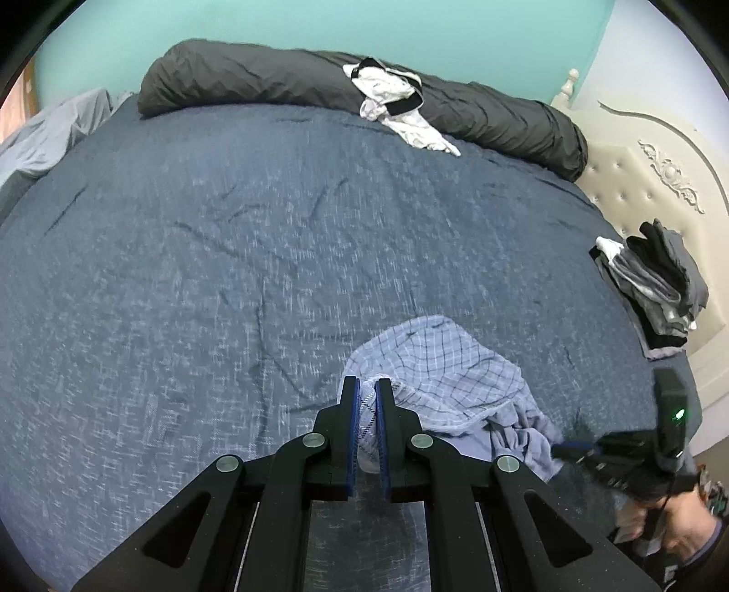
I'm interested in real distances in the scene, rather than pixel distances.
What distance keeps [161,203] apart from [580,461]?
649mm

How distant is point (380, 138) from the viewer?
0.64 m

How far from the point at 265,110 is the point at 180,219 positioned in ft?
1.67

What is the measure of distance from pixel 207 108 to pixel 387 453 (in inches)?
36.63

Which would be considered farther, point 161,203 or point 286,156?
point 286,156

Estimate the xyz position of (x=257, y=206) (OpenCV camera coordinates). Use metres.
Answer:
(-0.158, -0.152, 0.371)

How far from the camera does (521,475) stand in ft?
0.19

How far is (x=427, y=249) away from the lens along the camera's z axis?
0.40 metres

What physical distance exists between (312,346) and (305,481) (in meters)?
0.22

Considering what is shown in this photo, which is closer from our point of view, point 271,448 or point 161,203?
point 271,448

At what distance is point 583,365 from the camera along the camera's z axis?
35.5 centimetres

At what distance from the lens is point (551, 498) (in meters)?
0.05

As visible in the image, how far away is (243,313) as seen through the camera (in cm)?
27.2

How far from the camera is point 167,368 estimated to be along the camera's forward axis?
218 millimetres

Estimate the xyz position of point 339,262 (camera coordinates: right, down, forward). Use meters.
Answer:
(-0.032, -0.059, 0.345)

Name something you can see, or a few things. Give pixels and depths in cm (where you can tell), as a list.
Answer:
- cream headboard (660, 181)
- blue bedspread (205, 254): 29.9 cm
- rolled dark grey duvet (273, 82): 57.7 cm
- grey sheet (49, 136)

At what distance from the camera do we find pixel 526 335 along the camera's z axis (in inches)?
14.21

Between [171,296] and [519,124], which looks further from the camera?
[519,124]
